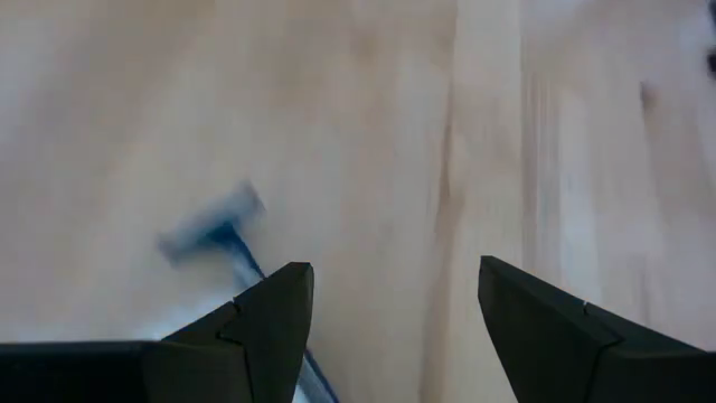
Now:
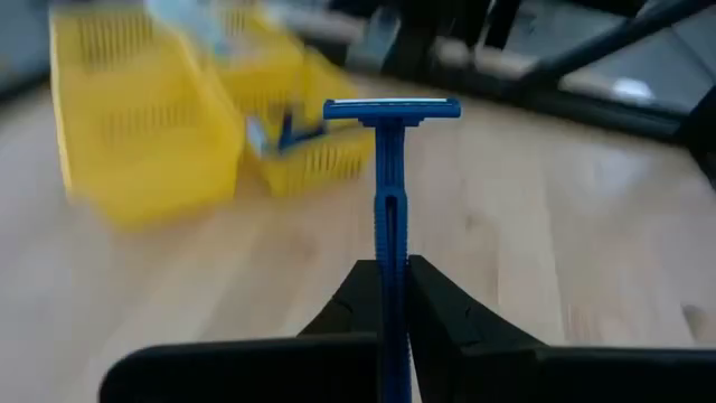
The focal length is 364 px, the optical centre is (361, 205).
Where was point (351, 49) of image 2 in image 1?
out of view
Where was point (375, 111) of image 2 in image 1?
moved
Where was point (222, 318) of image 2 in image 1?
[72, 72]
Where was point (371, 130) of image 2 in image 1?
out of view
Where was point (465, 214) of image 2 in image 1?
out of view
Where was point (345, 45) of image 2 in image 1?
out of view
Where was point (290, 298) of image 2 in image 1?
[178, 52]
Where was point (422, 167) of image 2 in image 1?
out of view
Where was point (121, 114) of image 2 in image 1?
out of view
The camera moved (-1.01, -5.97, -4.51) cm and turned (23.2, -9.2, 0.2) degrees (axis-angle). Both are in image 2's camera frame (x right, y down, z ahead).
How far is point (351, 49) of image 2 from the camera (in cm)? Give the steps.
Same point in image 1: out of view, so can't triangulate
Depth ~ 49.2 cm
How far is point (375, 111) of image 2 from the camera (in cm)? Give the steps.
Same point in image 1: it moved, so can't triangulate
Depth ~ 9.4 cm
